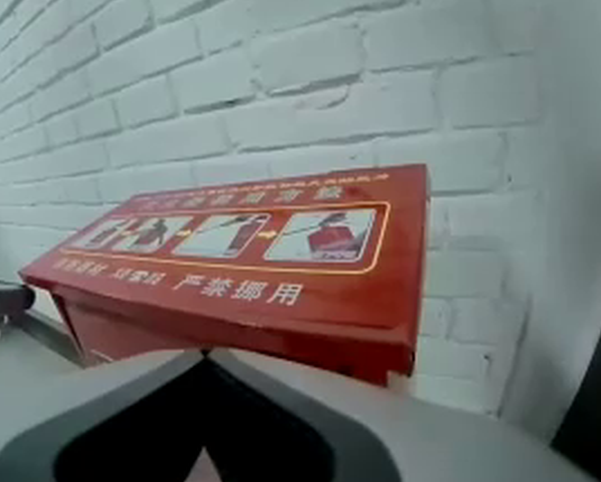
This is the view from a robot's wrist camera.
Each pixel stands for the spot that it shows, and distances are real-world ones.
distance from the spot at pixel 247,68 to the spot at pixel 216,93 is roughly 5.3 centimeters
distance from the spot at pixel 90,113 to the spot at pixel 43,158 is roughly 23.2 centimeters
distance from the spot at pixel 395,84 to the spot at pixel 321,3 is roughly 10.5 centimeters
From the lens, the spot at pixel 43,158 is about 56.6 centimeters away.
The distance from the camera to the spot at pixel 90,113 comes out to 45.6 centimeters.
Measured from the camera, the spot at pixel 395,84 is 30.4 centimeters away.
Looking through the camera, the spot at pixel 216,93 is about 36.7 centimeters away.
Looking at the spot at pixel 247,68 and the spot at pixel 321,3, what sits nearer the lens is the spot at pixel 321,3.
